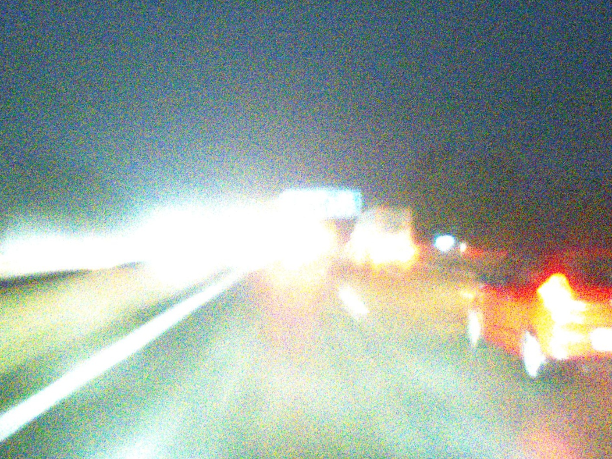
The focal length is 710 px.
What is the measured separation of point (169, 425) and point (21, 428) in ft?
3.93

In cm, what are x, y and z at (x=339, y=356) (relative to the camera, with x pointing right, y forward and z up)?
(45, 948, -162)

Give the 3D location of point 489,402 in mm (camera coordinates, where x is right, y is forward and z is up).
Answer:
(1750, 6738, -1578)

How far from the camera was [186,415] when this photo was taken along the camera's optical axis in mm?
6282

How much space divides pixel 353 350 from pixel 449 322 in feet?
13.9

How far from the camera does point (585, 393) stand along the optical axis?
6535 mm

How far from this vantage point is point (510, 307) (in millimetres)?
8793

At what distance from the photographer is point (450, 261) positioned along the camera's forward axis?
61.1 m

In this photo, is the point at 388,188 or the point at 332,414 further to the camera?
the point at 388,188

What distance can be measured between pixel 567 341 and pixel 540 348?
97 cm

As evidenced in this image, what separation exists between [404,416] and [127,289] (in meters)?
9.63

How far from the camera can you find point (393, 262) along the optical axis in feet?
169

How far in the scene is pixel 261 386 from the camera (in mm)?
7553

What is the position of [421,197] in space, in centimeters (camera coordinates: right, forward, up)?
(834, 5130, 217)

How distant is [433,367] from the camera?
8.63m

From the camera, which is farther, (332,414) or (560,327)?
(560,327)

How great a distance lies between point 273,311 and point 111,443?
9649 millimetres

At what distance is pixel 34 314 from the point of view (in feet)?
31.0

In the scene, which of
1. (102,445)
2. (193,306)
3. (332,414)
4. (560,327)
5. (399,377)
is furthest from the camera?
(193,306)

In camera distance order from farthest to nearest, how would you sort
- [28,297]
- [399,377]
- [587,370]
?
1. [28,297]
2. [399,377]
3. [587,370]

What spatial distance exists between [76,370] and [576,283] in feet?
17.7

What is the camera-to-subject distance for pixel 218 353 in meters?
9.63

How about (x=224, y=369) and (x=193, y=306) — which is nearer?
(x=224, y=369)
